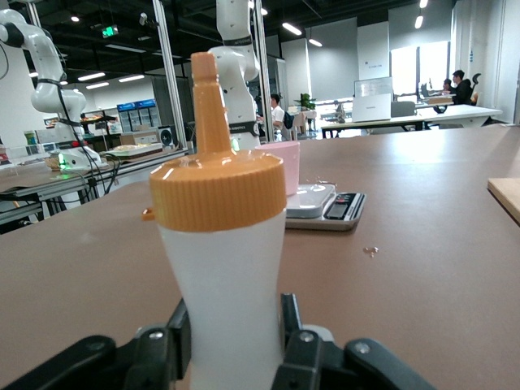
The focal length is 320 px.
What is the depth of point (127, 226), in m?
0.592
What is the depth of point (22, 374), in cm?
25.0
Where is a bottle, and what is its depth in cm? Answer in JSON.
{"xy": [219, 197], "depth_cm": 9.8}
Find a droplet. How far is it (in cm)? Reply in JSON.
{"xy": [370, 251], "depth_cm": 38.7}
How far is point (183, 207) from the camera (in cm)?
10.0
